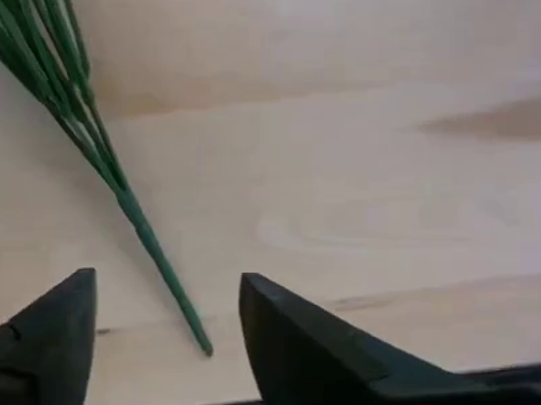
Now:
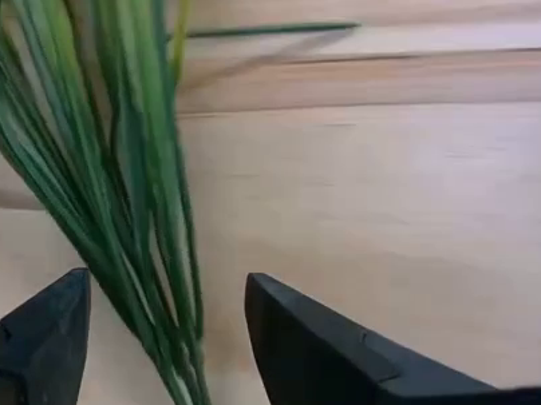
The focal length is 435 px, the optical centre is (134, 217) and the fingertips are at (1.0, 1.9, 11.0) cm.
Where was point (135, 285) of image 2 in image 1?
[27, 53]
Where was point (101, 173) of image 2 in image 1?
out of view
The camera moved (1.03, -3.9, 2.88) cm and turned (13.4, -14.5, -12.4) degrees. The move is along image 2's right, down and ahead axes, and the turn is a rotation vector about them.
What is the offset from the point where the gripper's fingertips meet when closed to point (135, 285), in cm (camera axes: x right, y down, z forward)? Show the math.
In image 1: (27, 53)
Lens distortion: small
Without the rotation = (27, 53) rotated by (-13.4, 14.5, 12.4) degrees = (166, 157)
Shift in y = 157 − 285 = -128 px
Pixels from centre = 157 − 217 = -60 px
Depth = (focal length × move down − pixels from centre × move ahead) ÷ shift = (435 × (-3.9) − (-60) × 2.88) ÷ (-128) = (-1696.5 − (-172.8)) ÷ (-128) = -1523.7 ÷ (-128) = 11.9 cm
Right of the camera = (x − centre x) × depth ÷ focal length = (135 − 134) × 11.9 ÷ 435 = 0.0 cm
Down from the camera = (y − centre y) × depth ÷ focal length = (285 − 217) × 11.9 ÷ 435 = 1.9 cm
Offset = (right, down, depth) − fingertips = (0.0, 1.9, 11.9) − (1.0, 1.9, 11.0) = (-1.0, 0.0, 0.9) cm
Between the fingers? maybe
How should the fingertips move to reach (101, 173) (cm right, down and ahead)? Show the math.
In image 1: out of view, so can't triangulate
Depth ≈ 11.8 cm
Right of the camera = (x − centre x) × depth ÷ focal length = (101 − 134) × 11.8 ÷ 435 = -0.9 cm
Down from the camera = (y − centre y) × depth ÷ focal length = (173 − 217) × 11.8 ÷ 435 = -1.2 cm
Offset = (right, down, depth) − fingertips = (-0.9, -1.2, 11.8) − (1.0, 1.9, 11.0) = (-1.9, -3.1, 0.8) cm
Between the fingers? no
